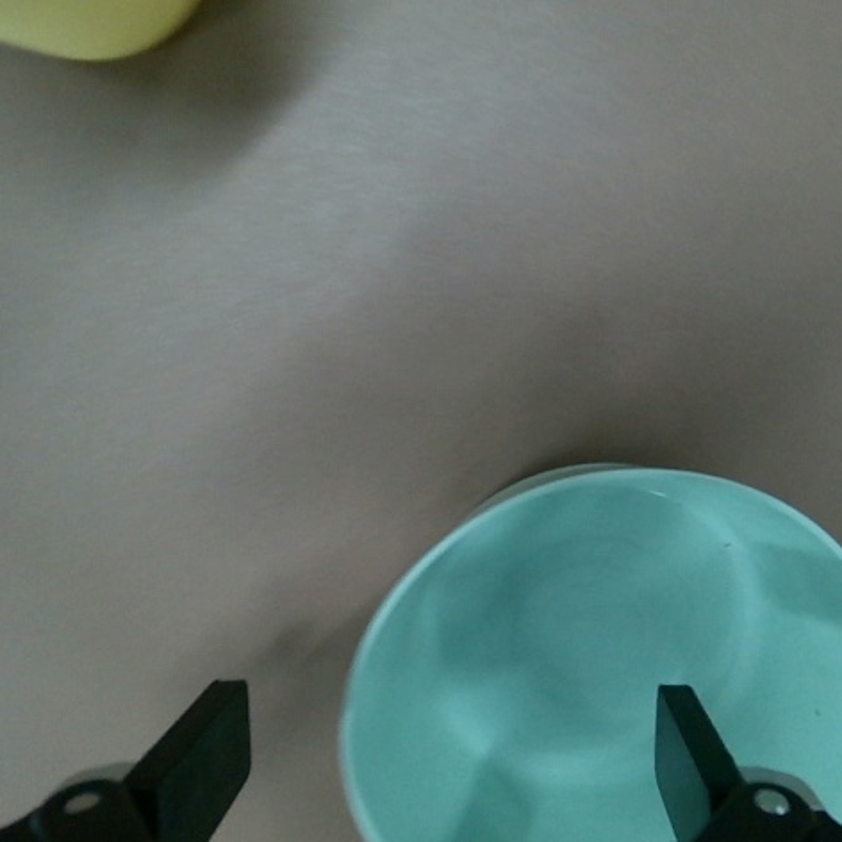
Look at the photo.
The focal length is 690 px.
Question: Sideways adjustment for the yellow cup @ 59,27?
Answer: 0.08 m to the left

